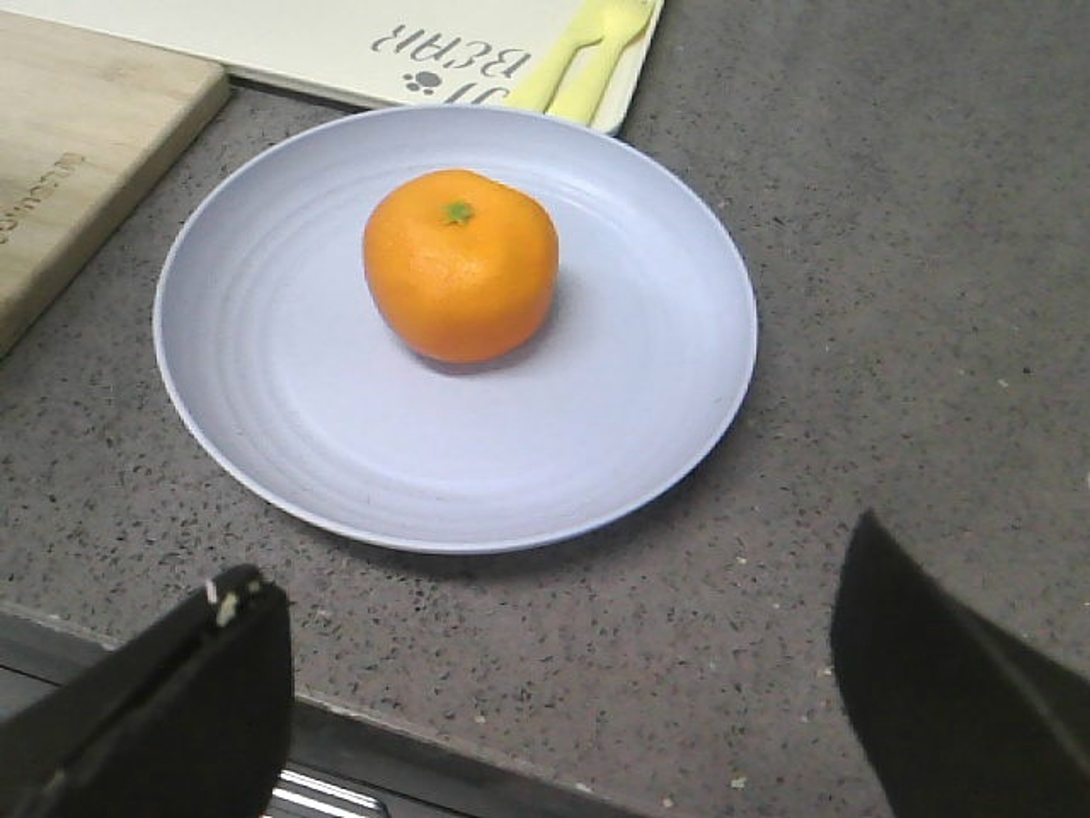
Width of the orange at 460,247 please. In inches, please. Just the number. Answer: 3
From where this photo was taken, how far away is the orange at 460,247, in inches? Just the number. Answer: 12
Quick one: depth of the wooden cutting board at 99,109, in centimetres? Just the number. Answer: 39
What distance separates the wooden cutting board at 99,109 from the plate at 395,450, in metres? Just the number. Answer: 0.23
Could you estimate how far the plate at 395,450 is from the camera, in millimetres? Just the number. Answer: 307
